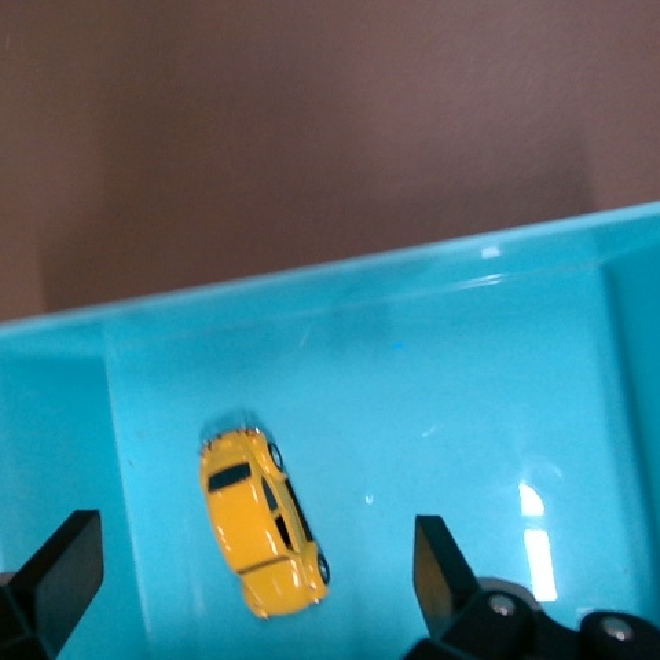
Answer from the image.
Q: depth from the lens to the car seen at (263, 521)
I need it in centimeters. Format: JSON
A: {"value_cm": 28.7}
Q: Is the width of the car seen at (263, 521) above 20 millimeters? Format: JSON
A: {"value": true}
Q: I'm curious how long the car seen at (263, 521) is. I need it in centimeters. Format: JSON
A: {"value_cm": 10.7}
